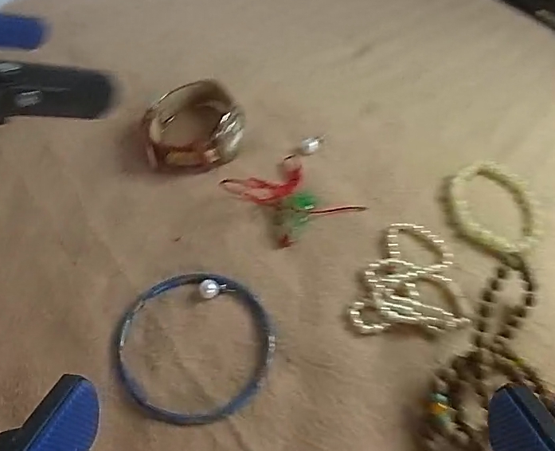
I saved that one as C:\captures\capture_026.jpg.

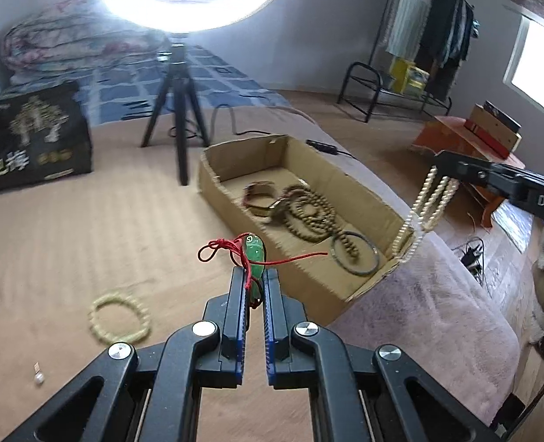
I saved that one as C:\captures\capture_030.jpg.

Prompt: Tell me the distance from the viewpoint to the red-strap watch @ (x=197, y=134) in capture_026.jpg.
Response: 28.2 centimetres.

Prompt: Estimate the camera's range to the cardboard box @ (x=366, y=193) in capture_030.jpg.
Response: 35.8 centimetres.

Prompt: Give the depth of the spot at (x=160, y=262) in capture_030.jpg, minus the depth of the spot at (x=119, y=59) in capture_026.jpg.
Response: -6.0 centimetres.

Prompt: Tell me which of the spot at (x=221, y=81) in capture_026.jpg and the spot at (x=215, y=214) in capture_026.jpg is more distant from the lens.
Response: The spot at (x=221, y=81) in capture_026.jpg.

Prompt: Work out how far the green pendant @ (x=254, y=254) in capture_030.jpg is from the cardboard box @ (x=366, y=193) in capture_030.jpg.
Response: 27.8 centimetres.

